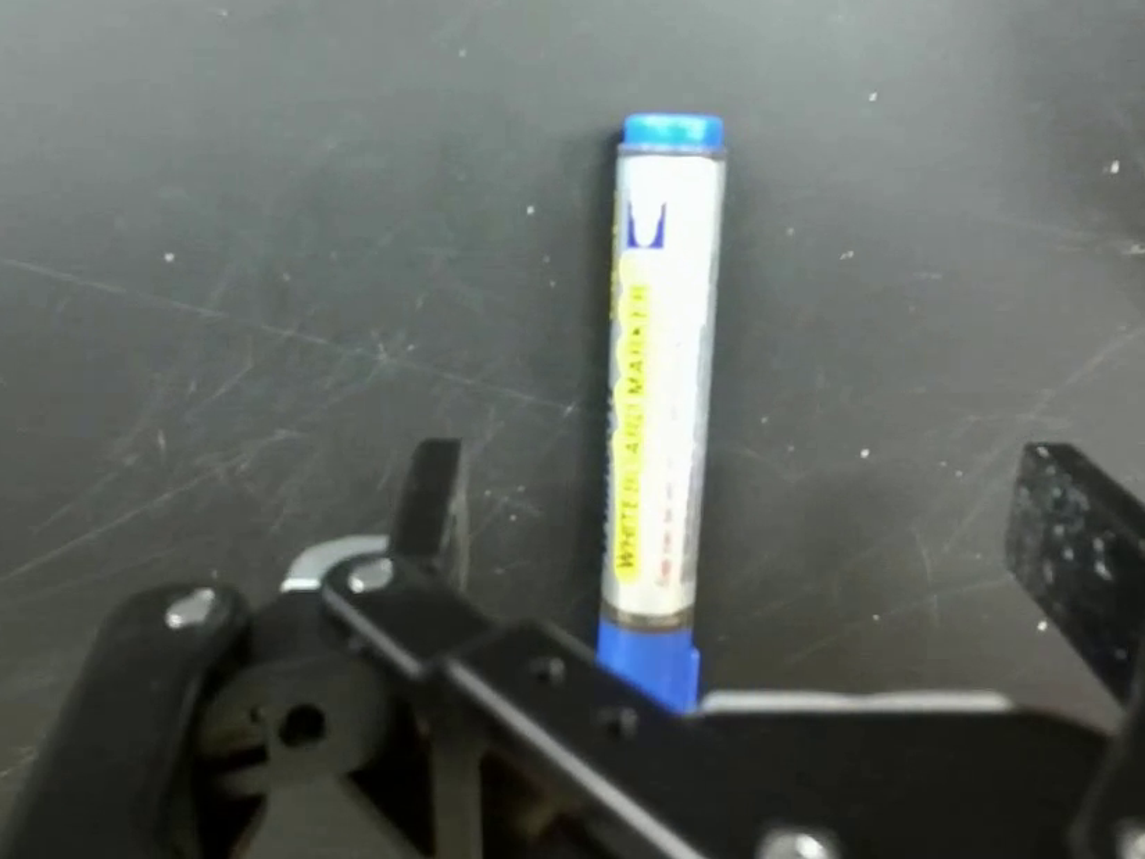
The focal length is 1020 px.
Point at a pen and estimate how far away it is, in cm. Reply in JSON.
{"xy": [665, 386], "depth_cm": 17.8}
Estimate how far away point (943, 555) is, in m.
0.208
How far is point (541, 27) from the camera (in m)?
0.179
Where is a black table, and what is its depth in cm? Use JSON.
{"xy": [78, 138], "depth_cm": 17.6}
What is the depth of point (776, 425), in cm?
19.8
